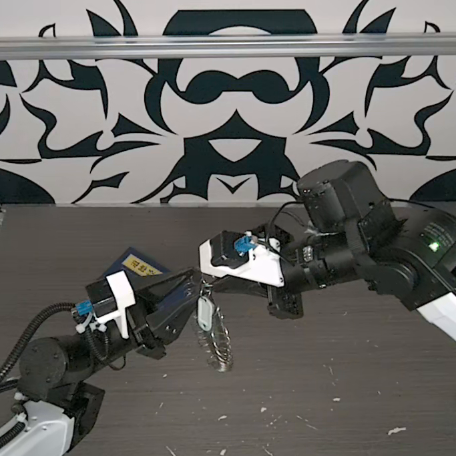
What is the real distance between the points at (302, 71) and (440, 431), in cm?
72.5
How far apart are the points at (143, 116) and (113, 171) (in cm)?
16.8
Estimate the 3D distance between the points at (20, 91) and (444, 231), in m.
0.896
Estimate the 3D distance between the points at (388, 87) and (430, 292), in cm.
73.1
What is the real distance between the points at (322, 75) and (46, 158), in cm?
63.6
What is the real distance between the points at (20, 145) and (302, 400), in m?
0.814
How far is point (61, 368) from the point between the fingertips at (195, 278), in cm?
19.0
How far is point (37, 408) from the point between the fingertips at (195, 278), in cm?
24.2
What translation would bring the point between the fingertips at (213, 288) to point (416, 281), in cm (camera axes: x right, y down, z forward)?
17.5, -1.7, -18.2
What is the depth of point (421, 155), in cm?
117.4
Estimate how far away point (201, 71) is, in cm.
101.0
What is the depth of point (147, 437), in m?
0.884
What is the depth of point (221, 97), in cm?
105.8
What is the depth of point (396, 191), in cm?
125.1
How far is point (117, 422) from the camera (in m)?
0.891
